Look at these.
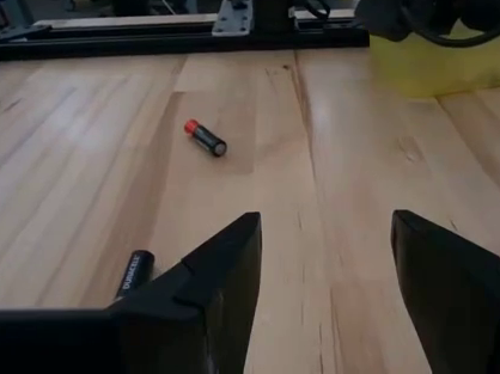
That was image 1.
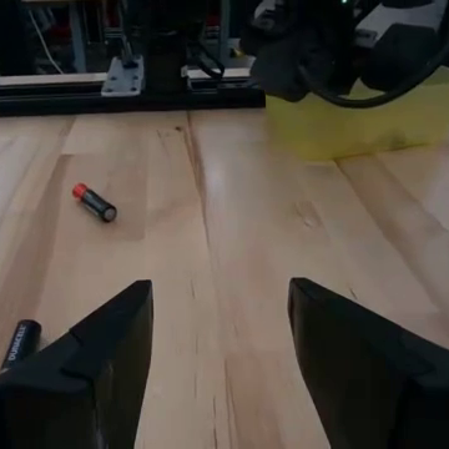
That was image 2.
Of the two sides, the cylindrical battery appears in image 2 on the left.
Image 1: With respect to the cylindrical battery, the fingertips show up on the right side of the frame.
